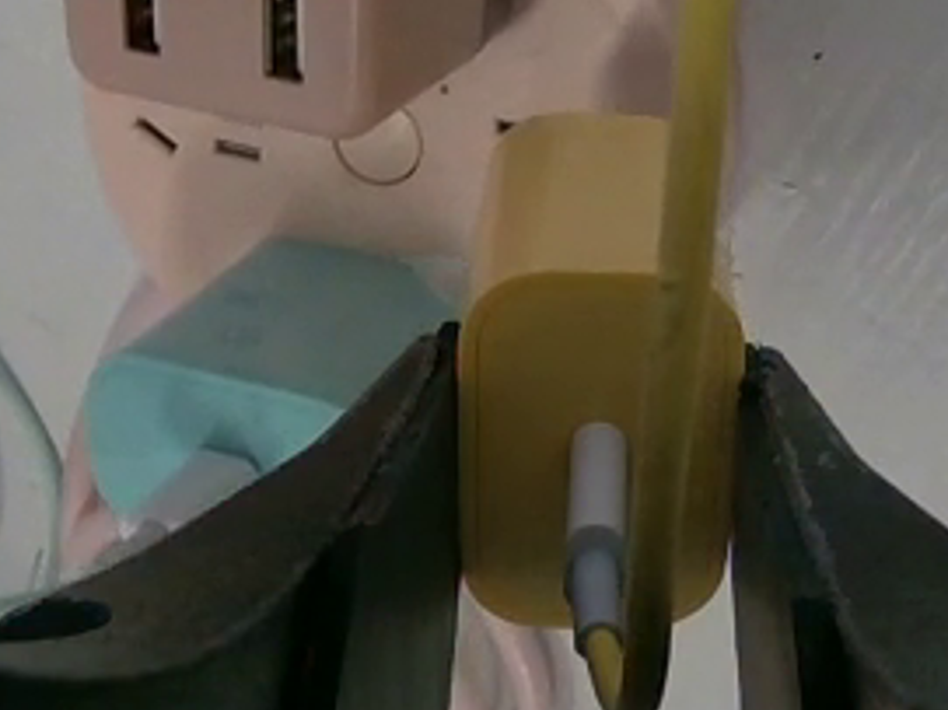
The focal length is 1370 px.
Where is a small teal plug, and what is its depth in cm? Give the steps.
Location: (264, 361)
Edge pixels: (99, 480), (399, 262)
Size in the image = √((399 - 99)² + (480 - 262)²) = 371 px
Actual size ≈ 5.1 cm
Distance = focal length · actual size / size in the image = 1370 · 5.1 / 371 = 18.8 cm
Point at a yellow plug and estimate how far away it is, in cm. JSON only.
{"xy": [557, 320], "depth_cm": 12.7}
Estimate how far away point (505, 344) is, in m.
0.13
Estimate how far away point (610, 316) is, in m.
0.13
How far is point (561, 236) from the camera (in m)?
0.13
